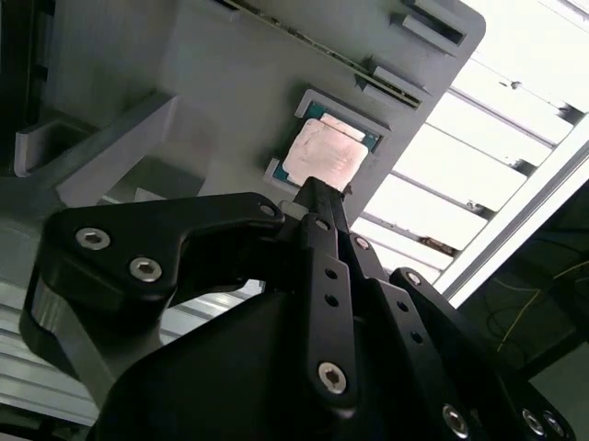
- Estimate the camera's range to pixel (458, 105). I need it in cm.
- Approximately 22.4cm
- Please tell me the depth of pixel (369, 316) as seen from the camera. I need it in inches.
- Approximately 3.9in
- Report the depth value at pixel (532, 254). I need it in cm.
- Approximately 124.1cm
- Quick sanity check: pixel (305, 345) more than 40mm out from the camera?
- Yes
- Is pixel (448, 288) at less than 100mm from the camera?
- No
